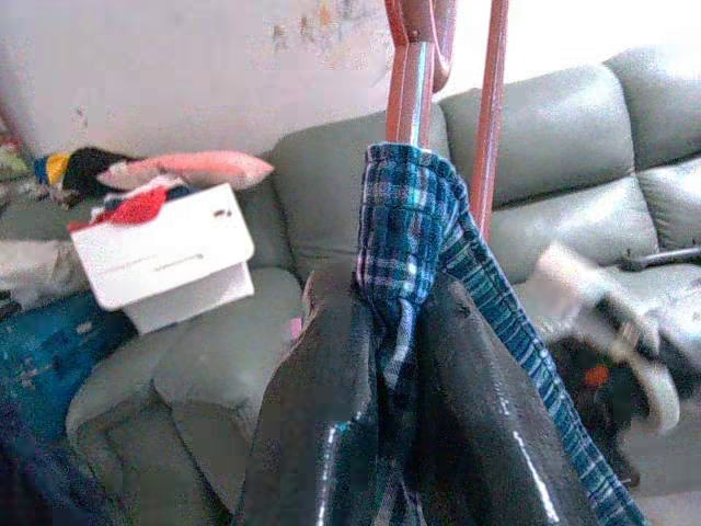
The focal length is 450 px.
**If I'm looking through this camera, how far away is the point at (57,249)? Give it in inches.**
43.0 inches

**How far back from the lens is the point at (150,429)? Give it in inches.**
36.5 inches

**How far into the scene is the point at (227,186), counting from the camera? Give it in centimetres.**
108.9 centimetres

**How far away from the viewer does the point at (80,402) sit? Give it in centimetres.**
92.0 centimetres

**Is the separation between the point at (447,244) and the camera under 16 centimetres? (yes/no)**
yes

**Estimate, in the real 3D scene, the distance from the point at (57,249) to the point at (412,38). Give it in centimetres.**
124.2 centimetres

